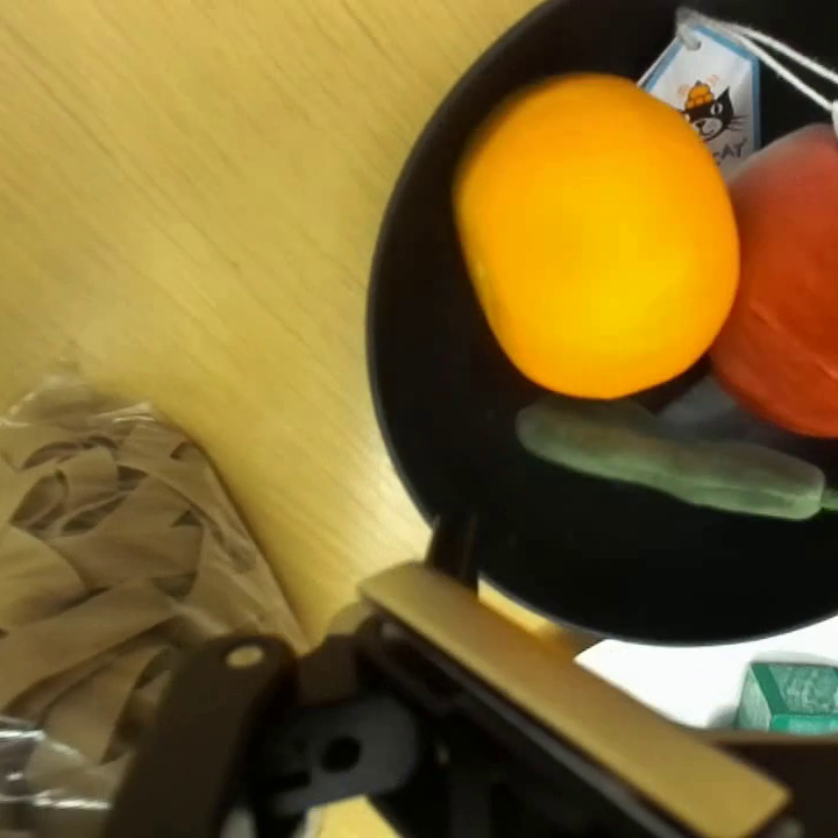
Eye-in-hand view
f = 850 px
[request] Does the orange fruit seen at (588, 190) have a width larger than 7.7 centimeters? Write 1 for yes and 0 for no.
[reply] 0
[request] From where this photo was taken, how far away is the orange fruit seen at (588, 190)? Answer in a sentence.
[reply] It's roughly 17.7 centimeters from the lens.
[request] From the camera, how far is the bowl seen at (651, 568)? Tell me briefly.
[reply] Depth: 25.4 centimeters.
